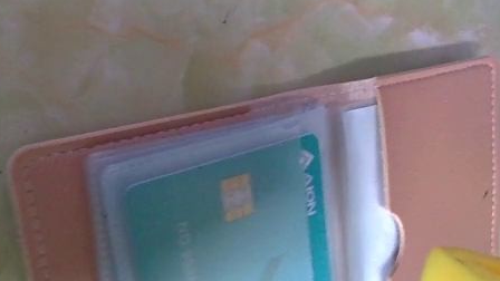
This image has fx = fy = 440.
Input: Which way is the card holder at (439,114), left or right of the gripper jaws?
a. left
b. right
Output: b
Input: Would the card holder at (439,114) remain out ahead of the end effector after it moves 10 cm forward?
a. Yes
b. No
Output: b
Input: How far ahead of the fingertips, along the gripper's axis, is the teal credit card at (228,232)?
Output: 1.1 cm.
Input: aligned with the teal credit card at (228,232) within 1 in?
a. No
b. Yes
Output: b
